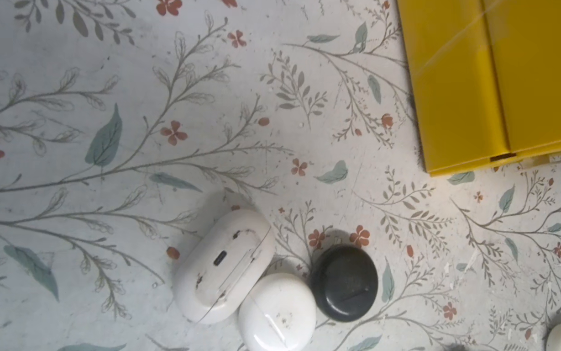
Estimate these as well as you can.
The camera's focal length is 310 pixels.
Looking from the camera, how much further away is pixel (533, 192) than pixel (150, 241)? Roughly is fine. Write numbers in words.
nine centimetres
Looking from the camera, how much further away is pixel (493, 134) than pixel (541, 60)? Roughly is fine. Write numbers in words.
three centimetres
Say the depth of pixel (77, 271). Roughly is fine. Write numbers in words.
eighteen centimetres
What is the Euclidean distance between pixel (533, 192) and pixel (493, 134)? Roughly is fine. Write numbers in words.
seventeen centimetres
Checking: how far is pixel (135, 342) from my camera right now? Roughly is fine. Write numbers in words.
eighteen centimetres
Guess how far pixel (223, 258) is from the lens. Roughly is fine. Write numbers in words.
eighteen centimetres
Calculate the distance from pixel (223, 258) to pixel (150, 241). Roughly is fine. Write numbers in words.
five centimetres
